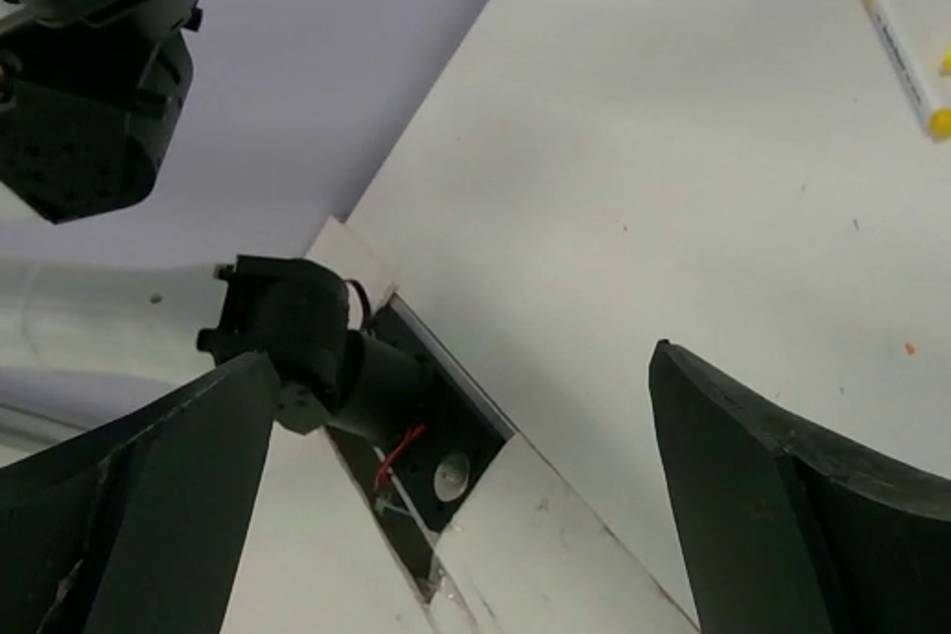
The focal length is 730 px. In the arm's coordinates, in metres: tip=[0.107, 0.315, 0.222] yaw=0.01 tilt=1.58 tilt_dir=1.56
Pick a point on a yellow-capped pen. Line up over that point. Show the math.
Yellow-capped pen: at (939, 118)
Going straight down, the gripper lands at: (876, 586)
Error right in the image ≈ 0.094 m
Error up in the image ≈ 0.165 m
Image right, in the arm's axes = (cos(yaw), sin(yaw)) = (cos(0.01), sin(0.01)) = (1.000, 0.010)
Image up, in the arm's axes = (-sin(yaw), cos(yaw)) = (-0.010, 1.000)
Move = error right × image right + error up × image up = 0.094 × (1.000, 0.010) + 0.165 × (-0.010, 1.000) = (0.092, 0.166) m
New position = tip + move = (0.107, 0.315) + (0.092, 0.166) = (0.199, 0.481) m
Length of the move = √(0.092² + 0.166²) = 0.190 m
Lined up already (within 0.02 m)? 0.190 ≥ 0.02, so no
